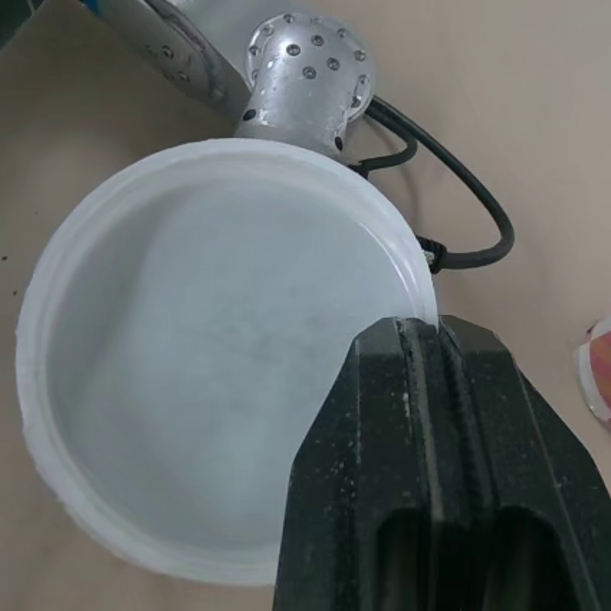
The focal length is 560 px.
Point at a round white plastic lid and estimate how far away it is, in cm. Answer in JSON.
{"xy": [201, 295], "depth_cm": 10.5}
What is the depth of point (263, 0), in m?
0.23
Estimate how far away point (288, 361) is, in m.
0.11
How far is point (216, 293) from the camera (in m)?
0.10
